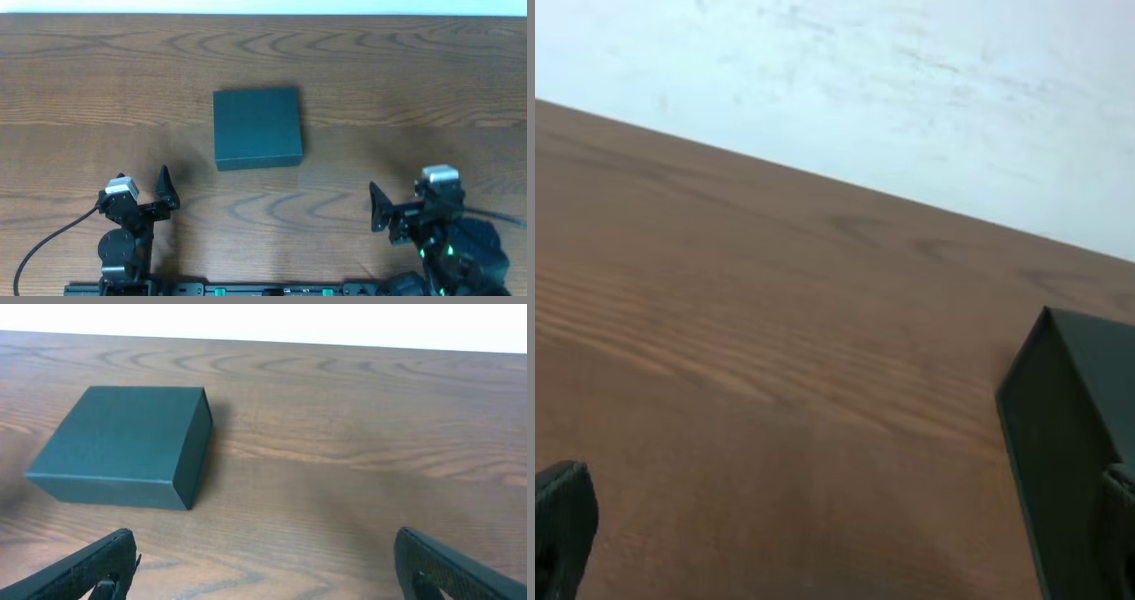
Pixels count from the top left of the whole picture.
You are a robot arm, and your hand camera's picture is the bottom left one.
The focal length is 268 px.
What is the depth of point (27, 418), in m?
0.529
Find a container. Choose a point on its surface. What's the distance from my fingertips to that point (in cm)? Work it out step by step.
Where the fingertips would meet: at (260, 549), depth: about 9.5 cm
Container: at (123, 445), depth: about 36.3 cm
Forward = object depth - fingertip depth = 36.3 - 9.5 = 26.8 cm
Right of the fingertips: about -18.7 cm
Down from the fingertips: about -4.3 cm
Distance = sqrt(forward^2 + right^2 + down^2) = sqrt(26.8^2 + (-18.7)^2 + (-4.3)^2) = 33.0 cm
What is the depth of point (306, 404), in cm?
51.3
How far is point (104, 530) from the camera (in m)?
0.382
